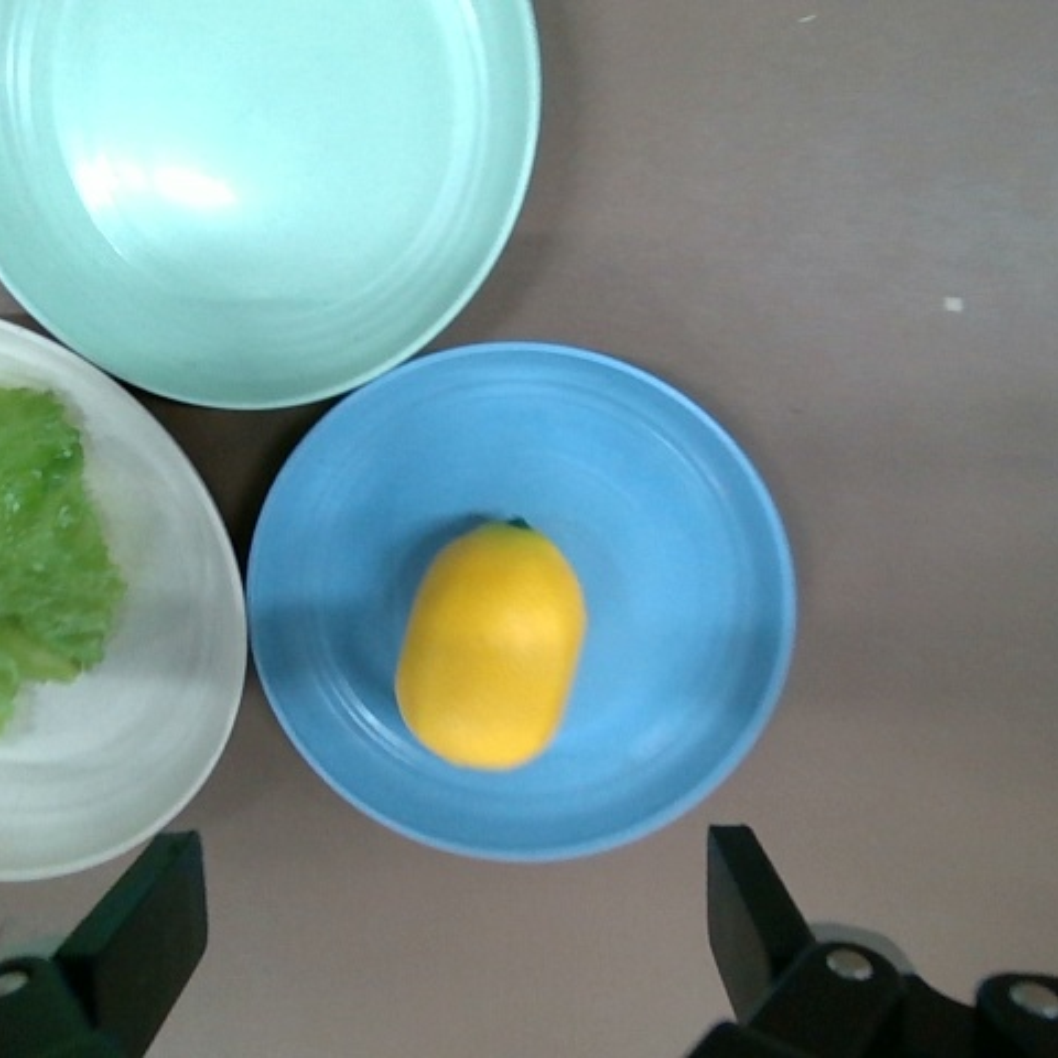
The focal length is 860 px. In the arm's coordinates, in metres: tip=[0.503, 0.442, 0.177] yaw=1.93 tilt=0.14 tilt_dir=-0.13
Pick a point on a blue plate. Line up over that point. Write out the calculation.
Blue plate: pixel (554, 435)
Going straight down, the gripper lands at: (498, 635)
Gap right in the picture ~ 0.017 m
Gap up in the picture ~ 0.058 m
Picture right, in the arm's axes = (cos(yaw), sin(yaw)) = (cos(1.93), sin(1.93)) = (-0.352, 0.936)
Picture up, in the arm's axes = (-sin(yaw), cos(yaw)) = (-0.936, -0.352)
Move = gap right * picture right + gap up * picture up = 0.017 * (-0.352, 0.936) + 0.058 * (-0.936, -0.352) = (-0.060, -0.005) m
Target = tip + move = (0.503, 0.442) + (-0.060, -0.005) = (0.443, 0.437) m
Distance to move = sqrt((-0.060)**2 + (-0.005)**2) = 0.060 m
Lined up before moving (within 0.02 m)? 0.060 >= 0.02, so no
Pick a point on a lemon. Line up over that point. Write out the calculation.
Lemon: pixel (494, 633)
Going straight down, the gripper lands at: (498, 635)
Gap right in the picture ~ -0.002 m
Gap up in the picture ~ 0.001 m
Picture right, in the arm's axes = (cos(yaw), sin(yaw)) = (cos(1.93), sin(1.93)) = (-0.352, 0.936)
Picture up, in the arm's axes = (-sin(yaw), cos(yaw)) = (-0.936, -0.352)
Move = gap right * picture right + gap up * picture up = -0.002 * (-0.352, 0.936) + 0.001 * (-0.936, -0.352) = (0.000, -0.002) m
Target = tip + move = (0.503, 0.442) + (0.000, -0.002) = (0.503, 0.440) m
Distance to move = sqrt(0.000**2 + (-0.002)**2) = 0.002 m
Lined up before moving (within 0.02 m)? 0.002 < 0.02, so yes
